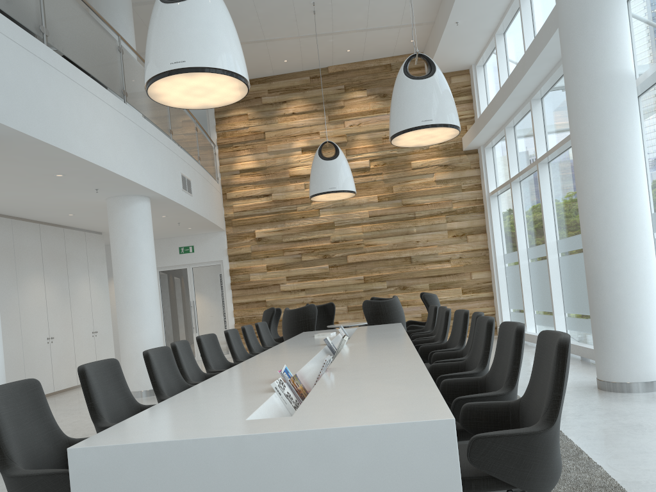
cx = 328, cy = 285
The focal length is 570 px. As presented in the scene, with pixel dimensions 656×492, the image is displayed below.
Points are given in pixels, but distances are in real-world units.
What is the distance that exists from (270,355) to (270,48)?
29.7 ft

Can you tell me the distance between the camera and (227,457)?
85.0 inches

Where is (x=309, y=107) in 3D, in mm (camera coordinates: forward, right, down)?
(13558, -451, -4234)

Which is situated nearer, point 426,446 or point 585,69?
point 426,446

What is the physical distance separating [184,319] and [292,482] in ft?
40.9

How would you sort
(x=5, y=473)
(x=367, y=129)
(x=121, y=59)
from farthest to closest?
(x=367, y=129), (x=121, y=59), (x=5, y=473)

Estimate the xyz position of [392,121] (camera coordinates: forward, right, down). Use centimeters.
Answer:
(694, 79, -200)

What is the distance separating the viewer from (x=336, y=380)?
333cm

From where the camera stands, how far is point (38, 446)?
2705 mm

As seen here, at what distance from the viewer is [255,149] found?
45.1ft

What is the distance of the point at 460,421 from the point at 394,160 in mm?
11091

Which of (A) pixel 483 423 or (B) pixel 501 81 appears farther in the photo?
(B) pixel 501 81

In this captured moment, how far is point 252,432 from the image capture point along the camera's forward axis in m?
2.18

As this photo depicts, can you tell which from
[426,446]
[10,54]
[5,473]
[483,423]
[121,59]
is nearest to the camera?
[426,446]

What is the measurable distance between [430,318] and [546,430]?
6.01 m

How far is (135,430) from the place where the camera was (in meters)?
2.43

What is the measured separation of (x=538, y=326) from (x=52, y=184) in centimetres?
867

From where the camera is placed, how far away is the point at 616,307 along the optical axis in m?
5.62

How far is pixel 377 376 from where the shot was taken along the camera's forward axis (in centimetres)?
332

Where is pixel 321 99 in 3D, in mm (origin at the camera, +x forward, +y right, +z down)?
(13559, -145, -4433)

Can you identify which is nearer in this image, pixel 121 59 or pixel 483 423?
pixel 483 423

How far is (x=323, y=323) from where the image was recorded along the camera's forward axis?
39.2 feet

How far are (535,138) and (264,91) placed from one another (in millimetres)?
6865
